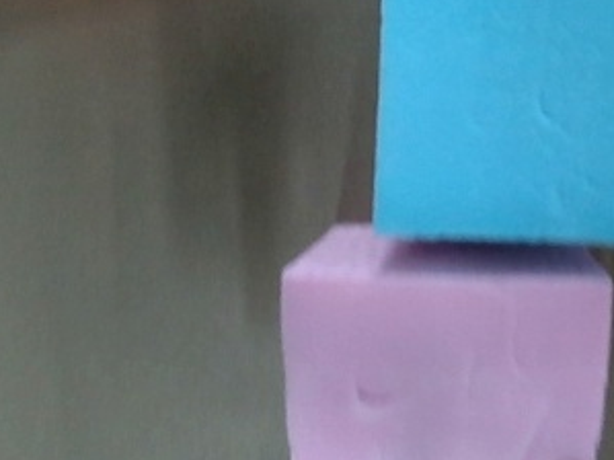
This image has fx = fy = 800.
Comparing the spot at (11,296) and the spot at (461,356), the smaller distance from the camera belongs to the spot at (461,356).
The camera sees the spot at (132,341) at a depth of 216 millimetres.
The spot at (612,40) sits 125 millimetres from the camera.
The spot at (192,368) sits 214 millimetres from the camera.
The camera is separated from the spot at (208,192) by 206 millimetres.
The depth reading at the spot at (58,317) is 219 millimetres.
